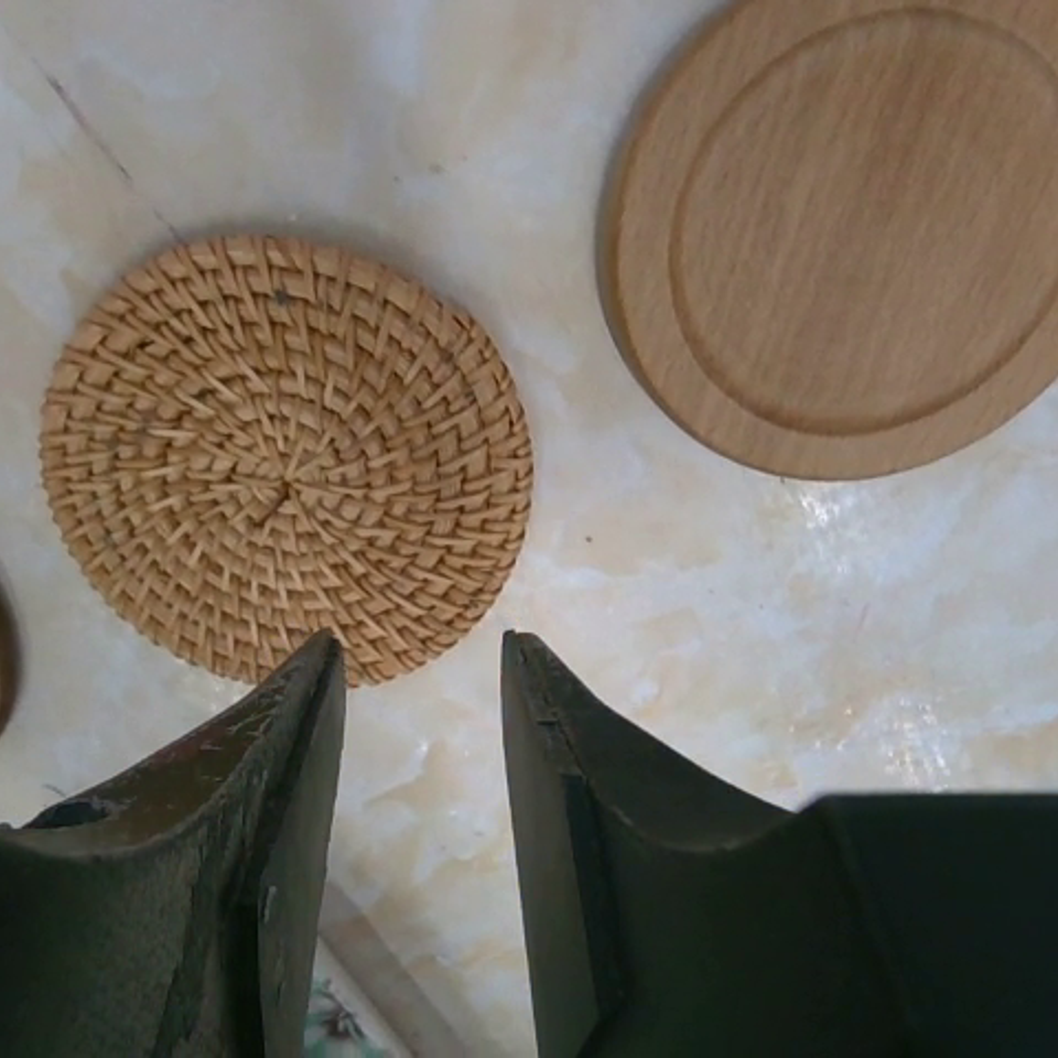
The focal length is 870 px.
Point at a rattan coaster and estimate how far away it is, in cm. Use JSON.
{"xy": [285, 450], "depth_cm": 17.2}
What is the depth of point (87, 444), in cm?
17.3
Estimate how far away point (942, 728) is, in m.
0.20
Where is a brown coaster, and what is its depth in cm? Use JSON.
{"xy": [873, 210], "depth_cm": 14.7}
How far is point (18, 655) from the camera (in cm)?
20.2
